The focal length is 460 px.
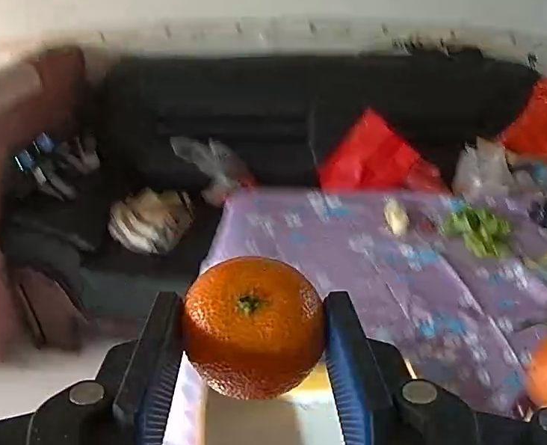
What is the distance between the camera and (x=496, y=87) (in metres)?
1.606

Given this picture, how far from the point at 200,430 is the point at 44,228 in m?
1.059

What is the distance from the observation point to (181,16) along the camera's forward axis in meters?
1.721

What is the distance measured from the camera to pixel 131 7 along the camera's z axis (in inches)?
66.94

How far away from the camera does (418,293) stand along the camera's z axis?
0.646 m

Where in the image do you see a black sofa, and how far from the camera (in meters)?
(294, 123), 1.651 meters

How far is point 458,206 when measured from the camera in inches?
32.24

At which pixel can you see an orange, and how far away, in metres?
(252, 336), 0.115 metres

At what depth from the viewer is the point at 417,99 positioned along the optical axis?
1623mm

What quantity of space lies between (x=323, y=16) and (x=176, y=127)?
2.432 feet

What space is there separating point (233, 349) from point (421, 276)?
617 mm

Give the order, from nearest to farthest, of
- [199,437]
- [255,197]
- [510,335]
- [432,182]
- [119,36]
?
1. [199,437]
2. [510,335]
3. [255,197]
4. [432,182]
5. [119,36]

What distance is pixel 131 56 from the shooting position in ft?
5.832

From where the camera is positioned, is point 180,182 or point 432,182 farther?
point 180,182

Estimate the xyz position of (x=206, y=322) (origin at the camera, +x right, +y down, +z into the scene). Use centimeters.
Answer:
(-1.7, 2.6, 11.8)

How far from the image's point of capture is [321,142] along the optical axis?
1610mm

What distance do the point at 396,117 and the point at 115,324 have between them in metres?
1.223

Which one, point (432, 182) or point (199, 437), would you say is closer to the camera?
point (199, 437)

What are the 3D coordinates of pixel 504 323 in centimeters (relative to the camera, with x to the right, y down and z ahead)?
(32.3, 14.6, 57.9)
